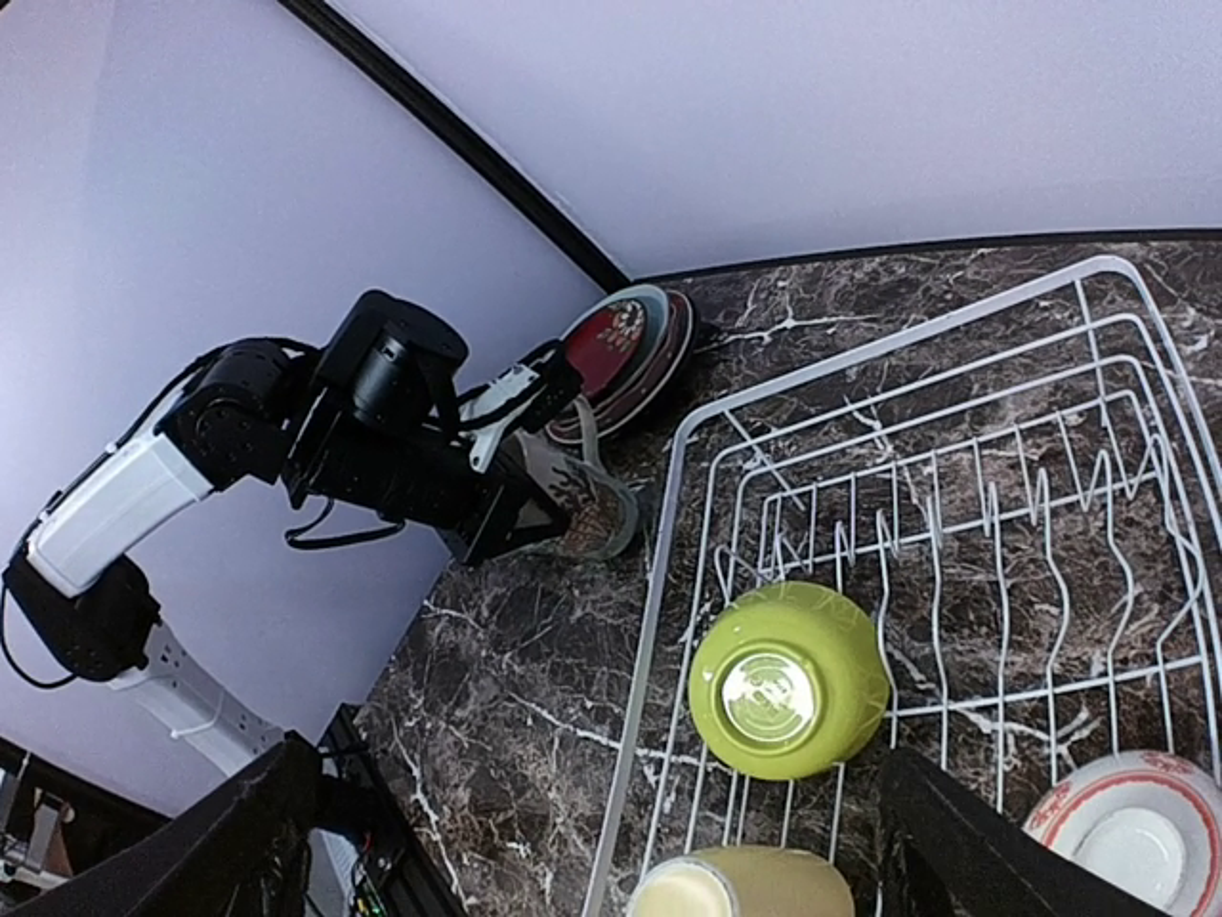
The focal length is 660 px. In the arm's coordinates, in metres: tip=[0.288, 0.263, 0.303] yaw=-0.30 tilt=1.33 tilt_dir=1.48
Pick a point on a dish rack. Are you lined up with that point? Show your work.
Dish rack: pixel (995, 472)
Where the gripper would land if lowered straight down: (974, 879)
Gap right in the picture ≈ 0.091 m
Gap up in the picture ≈ 0.232 m
Picture right, in the arm's axes = (cos(yaw), sin(yaw)) = (cos(-0.30), sin(-0.30)) = (0.955, -0.296)
Picture up, in the arm's axes = (-sin(yaw), cos(yaw)) = (0.296, 0.955)
Move = gap right × picture right + gap up × picture up = 0.091 × (0.955, -0.296) + 0.232 × (0.296, 0.955) = (0.156, 0.195) m
Target = tip + move = (0.288, 0.263) + (0.156, 0.195) = (0.444, 0.458) m
Length of the move = √(0.156² + 0.195²) = 0.250 m
Lined up (within 0.02 m)? 0.250 ≥ 0.02, so no
